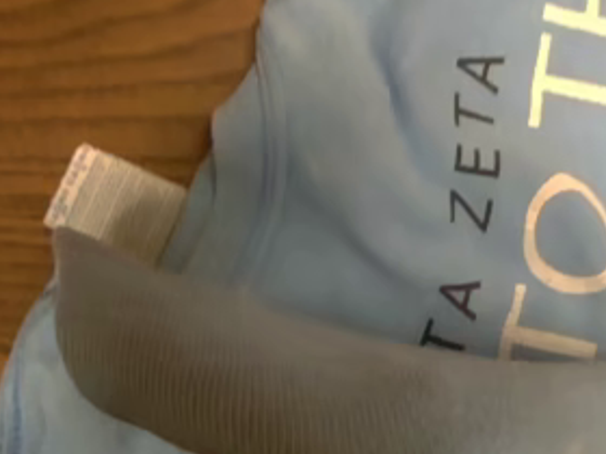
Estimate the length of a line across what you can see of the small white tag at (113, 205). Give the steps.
Actual span ~ 3.5 cm
Edge pixels: (62, 183), (171, 230)
Span in the image = sqrt((171 - 62)**2 + (230 - 183)**2) = 119 px
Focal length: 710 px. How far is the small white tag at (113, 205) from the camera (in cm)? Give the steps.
Distance = focal length * actual span / span in the image = 710 * 3.5 / 119 = 20.9 cm
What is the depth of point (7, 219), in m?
0.206
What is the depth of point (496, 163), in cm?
21.9
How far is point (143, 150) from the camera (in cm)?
21.1
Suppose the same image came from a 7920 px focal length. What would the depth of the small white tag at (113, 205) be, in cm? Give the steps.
Distance = focal length * actual span / span in the image = 7920 * 3.5 / 119 = 232.9 cm
